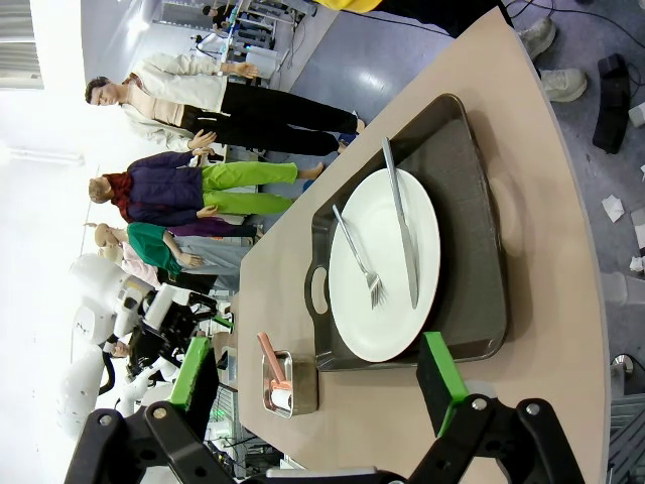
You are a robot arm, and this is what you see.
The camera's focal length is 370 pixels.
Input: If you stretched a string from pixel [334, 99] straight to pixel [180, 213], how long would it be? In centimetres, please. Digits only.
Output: 146.6
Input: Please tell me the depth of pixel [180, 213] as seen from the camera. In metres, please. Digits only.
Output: 2.550
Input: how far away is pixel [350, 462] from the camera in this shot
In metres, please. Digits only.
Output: 0.511
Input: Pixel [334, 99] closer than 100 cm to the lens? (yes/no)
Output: no
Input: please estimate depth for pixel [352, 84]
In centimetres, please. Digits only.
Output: 244.7
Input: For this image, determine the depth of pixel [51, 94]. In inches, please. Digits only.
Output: 118.5
